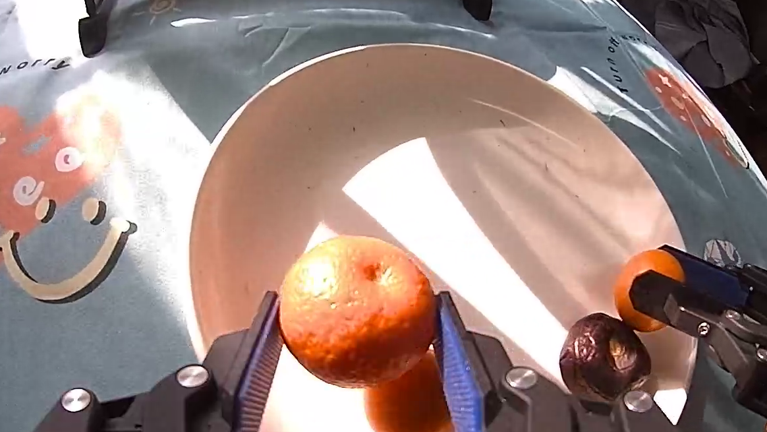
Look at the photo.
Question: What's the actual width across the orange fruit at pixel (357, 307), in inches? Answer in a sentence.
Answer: Edge to edge, the orange fruit at pixel (357, 307) spans 1.7in.

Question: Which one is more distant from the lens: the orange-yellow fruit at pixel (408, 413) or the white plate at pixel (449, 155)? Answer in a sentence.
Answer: As for the orange-yellow fruit at pixel (408, 413) and the white plate at pixel (449, 155), the farther away is the white plate.

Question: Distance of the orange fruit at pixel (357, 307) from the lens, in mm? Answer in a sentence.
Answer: The camera sees the orange fruit at pixel (357, 307) at a depth of 98mm.

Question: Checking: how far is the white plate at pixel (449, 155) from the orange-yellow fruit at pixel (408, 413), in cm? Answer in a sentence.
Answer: The segment joining the white plate at pixel (449, 155) and the orange-yellow fruit at pixel (408, 413) has a length of 14.4cm.

